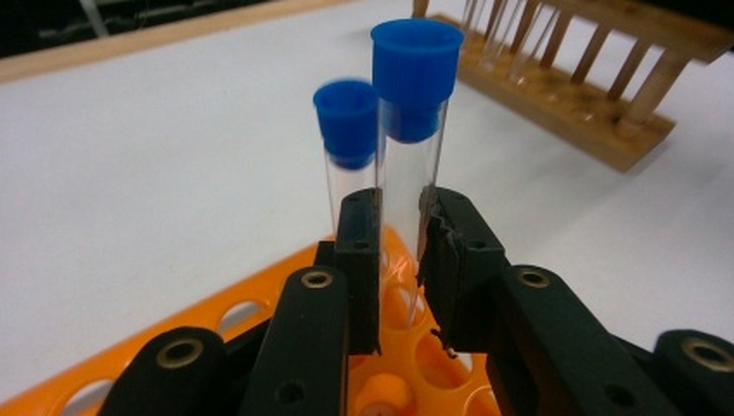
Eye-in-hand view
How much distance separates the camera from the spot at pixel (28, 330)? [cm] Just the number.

16.7

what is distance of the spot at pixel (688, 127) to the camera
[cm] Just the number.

29.4

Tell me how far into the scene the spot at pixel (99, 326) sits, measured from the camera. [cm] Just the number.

16.9

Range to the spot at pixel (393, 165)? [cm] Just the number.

7.4

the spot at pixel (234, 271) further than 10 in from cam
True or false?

false

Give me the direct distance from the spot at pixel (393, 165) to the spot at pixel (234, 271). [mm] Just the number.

143

